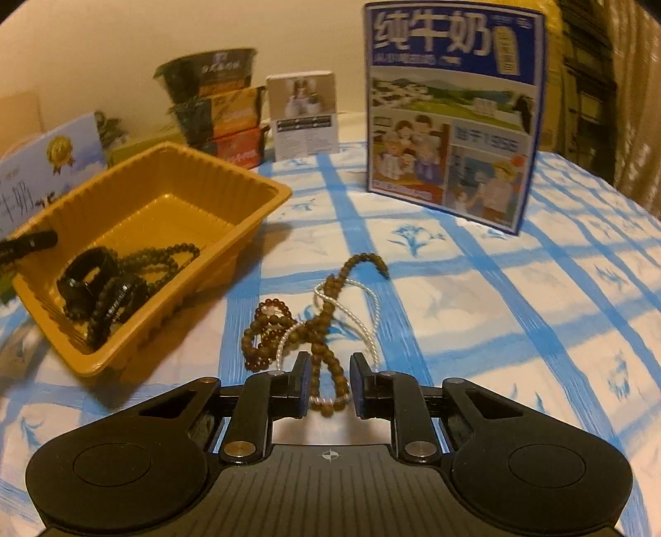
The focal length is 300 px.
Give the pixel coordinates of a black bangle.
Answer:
(86,274)

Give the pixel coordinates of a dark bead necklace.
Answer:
(161, 257)

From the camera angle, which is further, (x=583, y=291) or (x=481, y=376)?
(x=583, y=291)

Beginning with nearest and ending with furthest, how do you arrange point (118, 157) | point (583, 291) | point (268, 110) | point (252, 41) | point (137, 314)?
1. point (137, 314)
2. point (583, 291)
3. point (268, 110)
4. point (118, 157)
5. point (252, 41)

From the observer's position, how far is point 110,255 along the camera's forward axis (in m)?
0.23

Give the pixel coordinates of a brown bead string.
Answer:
[326, 326]

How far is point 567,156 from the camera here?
97.7 cm

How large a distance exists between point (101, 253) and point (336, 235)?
9.61 inches

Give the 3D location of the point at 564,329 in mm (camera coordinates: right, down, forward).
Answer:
(196, 37, 199)

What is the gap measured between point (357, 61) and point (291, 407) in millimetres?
1229

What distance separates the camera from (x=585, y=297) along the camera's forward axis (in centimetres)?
22.6

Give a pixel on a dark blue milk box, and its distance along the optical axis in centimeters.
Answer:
(450, 115), 29.7 centimeters

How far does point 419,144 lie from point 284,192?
0.18 metres

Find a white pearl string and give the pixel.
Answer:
[364, 301]

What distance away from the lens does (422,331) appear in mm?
215

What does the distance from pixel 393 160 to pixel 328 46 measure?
891 mm

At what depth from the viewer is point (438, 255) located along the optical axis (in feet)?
0.96

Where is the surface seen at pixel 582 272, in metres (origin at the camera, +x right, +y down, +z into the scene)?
(0.281, -0.014, 0.257)

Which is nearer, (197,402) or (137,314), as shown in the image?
(197,402)

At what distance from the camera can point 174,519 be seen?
35 mm

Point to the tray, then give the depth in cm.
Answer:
[173,174], 34.8 cm

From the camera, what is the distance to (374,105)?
13.63 inches

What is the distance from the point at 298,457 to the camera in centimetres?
5.5
